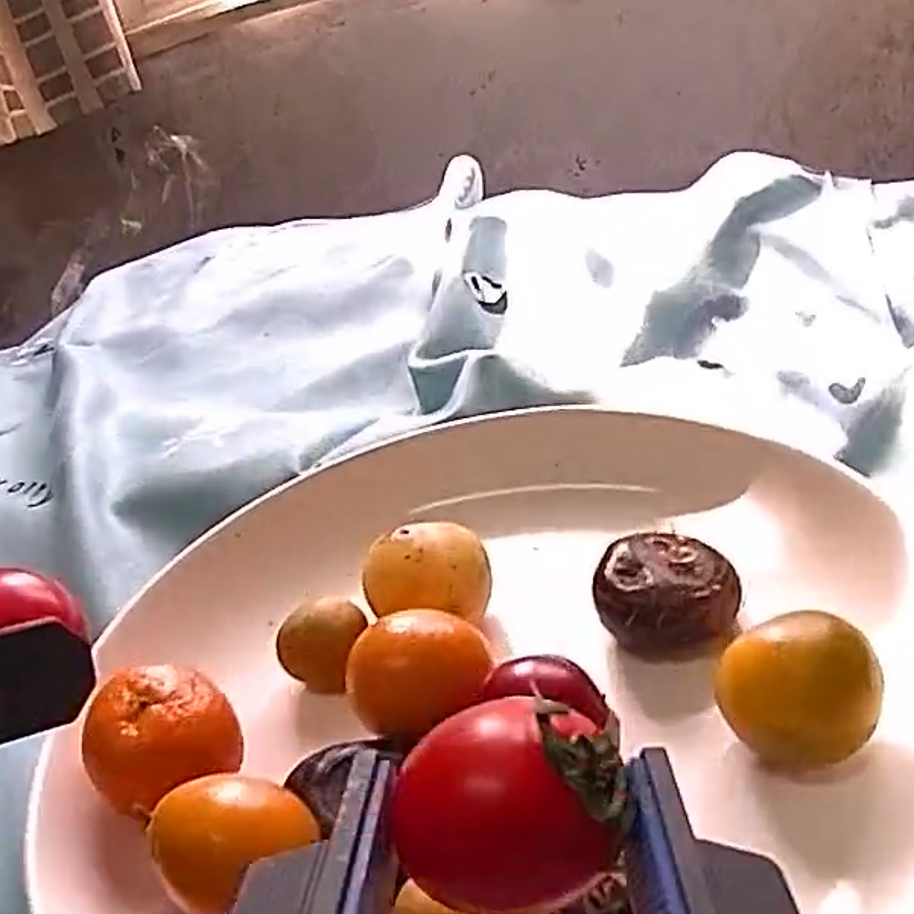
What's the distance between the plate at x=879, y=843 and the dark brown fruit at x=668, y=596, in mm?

Roughly 89 millimeters

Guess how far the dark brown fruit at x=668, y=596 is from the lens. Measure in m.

Roughly 0.251 meters

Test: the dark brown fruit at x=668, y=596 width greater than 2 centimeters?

Yes

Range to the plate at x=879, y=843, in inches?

Roughly 7.6 inches

